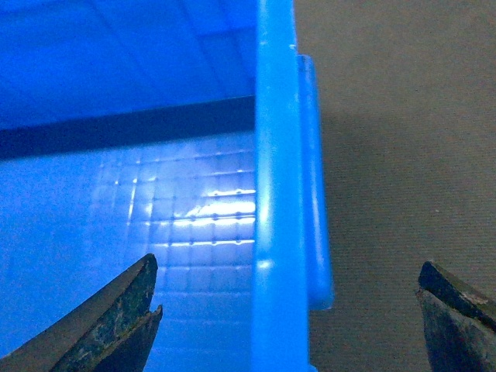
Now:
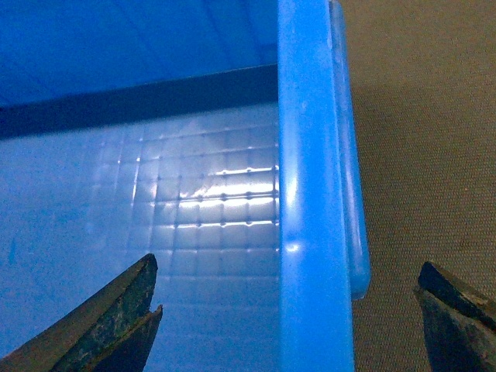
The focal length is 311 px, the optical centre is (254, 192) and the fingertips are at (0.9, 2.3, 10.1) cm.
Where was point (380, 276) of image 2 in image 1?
[359, 291]
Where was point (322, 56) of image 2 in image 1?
[290, 109]
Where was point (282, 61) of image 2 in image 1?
[259, 110]
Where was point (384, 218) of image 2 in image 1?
[363, 238]
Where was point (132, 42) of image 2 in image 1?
[132, 72]
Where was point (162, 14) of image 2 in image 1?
[160, 49]
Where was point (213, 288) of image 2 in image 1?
[204, 304]
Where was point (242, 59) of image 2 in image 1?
[235, 89]
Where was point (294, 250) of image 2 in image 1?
[264, 267]
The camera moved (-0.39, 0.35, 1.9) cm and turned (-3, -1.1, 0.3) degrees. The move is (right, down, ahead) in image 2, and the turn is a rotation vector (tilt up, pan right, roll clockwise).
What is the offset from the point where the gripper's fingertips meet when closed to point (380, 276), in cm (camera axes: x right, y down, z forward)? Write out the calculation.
Match in image 1: (359, 291)
Lens distortion: small, but the point shifts too little to triangulate reliably
Depth ≈ 21.9 cm
Right of the camera ≈ 9.0 cm
Down from the camera ≈ 6.0 cm
Offset = (right, down, depth) − fingertips = (9.0, 6.0, 21.9) − (0.9, 2.3, 10.1) = (8.1, 3.7, 11.8) cm
Between the fingers? no
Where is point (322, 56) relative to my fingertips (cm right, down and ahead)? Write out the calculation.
Match in image 1: (290, 109)
Lens distortion: small
Corrected for the turn = (290, 109) rotated by (3, 1.1, -0.3) degrees = (296, 91)
Shift in y = 91 − 56 = 35 px
Pixels from centre = 91 − 192 = -101 px
Depth = (focal length × move down − pixels from centre × move ahead) ÷ shift = (311 × 0.35 − (-101) × 1.9) ÷ 35 = (108.85 − (-191.9)) ÷ 35 = 300.75 ÷ 35 = 8.6 cm
Right of the camera = (x − centre x) × depth ÷ focal length = (322 − 254) × 8.6 ÷ 311 = 1.9 cm
Down from the camera = (y − centre y) × depth ÷ focal length = (56 − 192) × 8.6 ÷ 311 = -3.8 cm
Offset = (right, down, depth) − fingertips = (1.9, -3.8, 8.6) − (0.9, 2.3, 10.1) = (1.0, -6.1, -1.5) cm
Between the fingers? no
